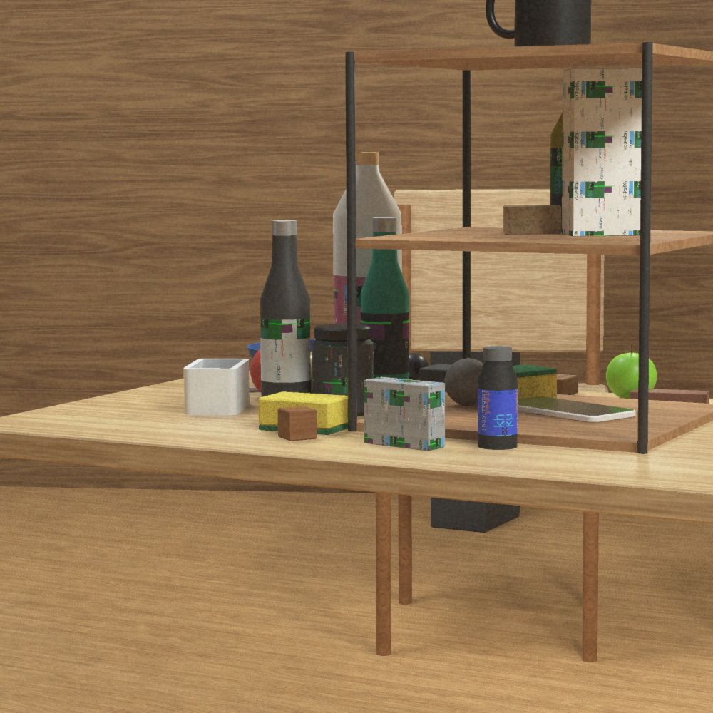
Prompt: Which lies at a shorter distance from the camera: the point at 145,518 or the box at 601,151?
Response: the box at 601,151

Prompt: Guess how far the bottle at 386,307 is from the lens.
Response: about 7.3 feet

Prompt: What's the depth of the sponge at 323,403 in this frame?
Response: about 6.7 feet

